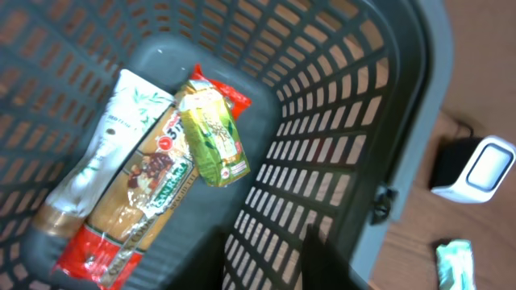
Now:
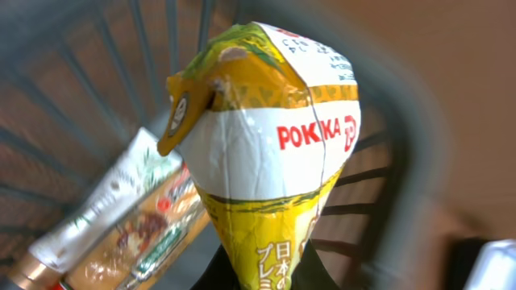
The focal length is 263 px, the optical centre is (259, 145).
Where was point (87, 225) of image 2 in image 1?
[94, 172]
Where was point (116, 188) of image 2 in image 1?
[113, 133]
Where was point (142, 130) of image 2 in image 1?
[124, 71]
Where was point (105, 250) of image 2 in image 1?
[118, 192]
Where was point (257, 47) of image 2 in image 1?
moved
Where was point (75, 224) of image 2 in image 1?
[82, 173]
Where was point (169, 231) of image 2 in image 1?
[176, 167]
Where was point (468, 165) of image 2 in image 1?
[469, 68]
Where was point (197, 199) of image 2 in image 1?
hidden
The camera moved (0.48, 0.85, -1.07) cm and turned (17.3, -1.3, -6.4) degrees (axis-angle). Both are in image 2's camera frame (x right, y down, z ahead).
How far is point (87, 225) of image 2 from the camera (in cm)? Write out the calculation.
In image 1: (94, 172)
Lens distortion: small
Corrected for the turn = (94, 172) rotated by (-17.3, 1.3, 6.4) degrees = (85, 236)
Parallax in y = 236 - 225 = 11 px
Pixels from centre = 236 - 145 = 91 px
Depth = (focal length × move down - pixels from centre × move ahead) / parallax = (263 × 0.85 - 91 × (-1.07)) / 11 = (223.55 - (-97.37)) / 11 = 320.92 / 11 = 29.2 cm
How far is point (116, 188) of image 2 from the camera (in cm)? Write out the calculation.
In image 1: (113, 133)
Lens distortion: small
Corrected for the turn = (113, 133) rotated by (-17.3, 1.3, 6.4) degrees = (115, 197)
Parallax in y = 197 - 188 = 9 px, too small to triangulate
Estimated depth ≈ 32.4 cm
